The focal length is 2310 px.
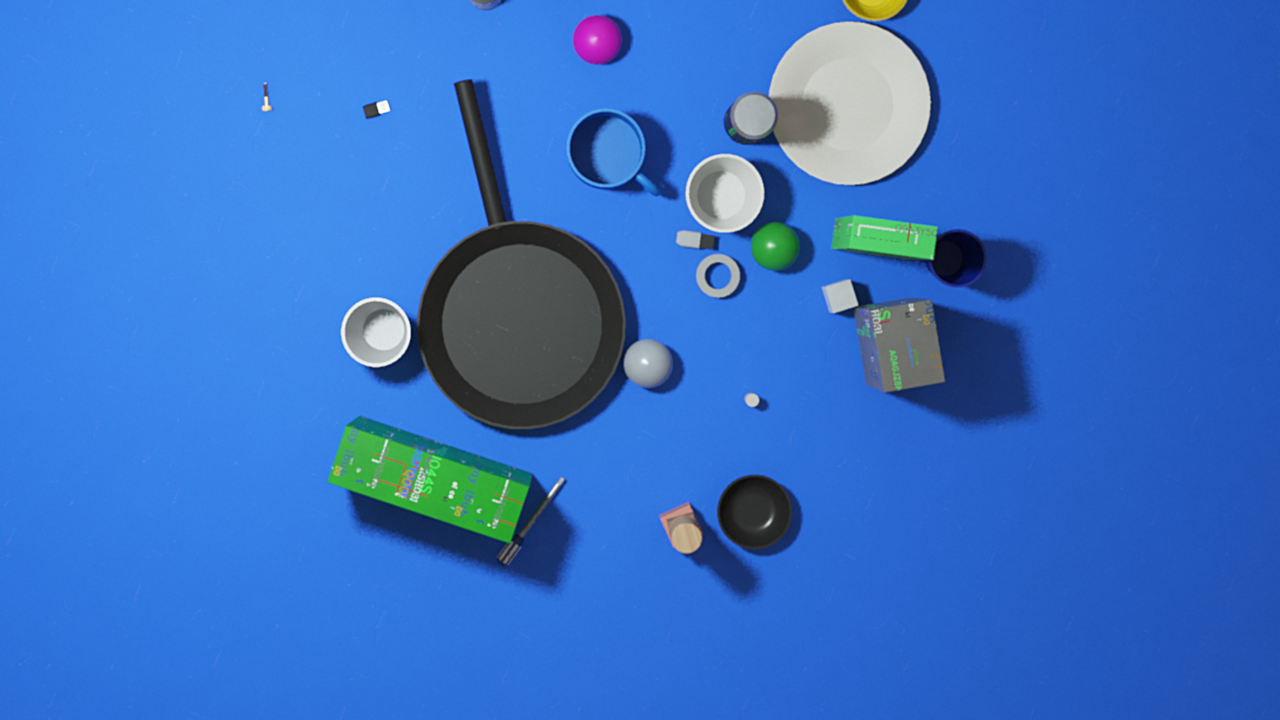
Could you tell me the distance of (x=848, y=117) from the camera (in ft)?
8.832

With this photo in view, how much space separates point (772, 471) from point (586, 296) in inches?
11.81

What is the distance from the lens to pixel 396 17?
267.7cm

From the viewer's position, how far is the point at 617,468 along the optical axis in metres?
2.706

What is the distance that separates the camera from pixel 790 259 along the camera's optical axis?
8.711 ft

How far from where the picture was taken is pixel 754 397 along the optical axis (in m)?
2.681

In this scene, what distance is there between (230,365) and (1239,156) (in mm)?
1207

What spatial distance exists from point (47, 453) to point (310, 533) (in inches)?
12.56

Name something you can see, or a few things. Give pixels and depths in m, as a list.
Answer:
- block (839, 296): 2.663 m
- pan (517, 311): 2.691 m

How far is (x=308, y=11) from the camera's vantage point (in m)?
2.674

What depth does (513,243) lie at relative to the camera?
8.808 ft

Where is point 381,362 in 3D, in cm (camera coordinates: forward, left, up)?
(259.2, 29.0, -0.3)

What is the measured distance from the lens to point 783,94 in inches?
105.44

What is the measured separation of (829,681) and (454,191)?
72.5 cm

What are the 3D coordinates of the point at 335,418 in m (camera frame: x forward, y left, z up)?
(2.695, 0.356, -0.068)
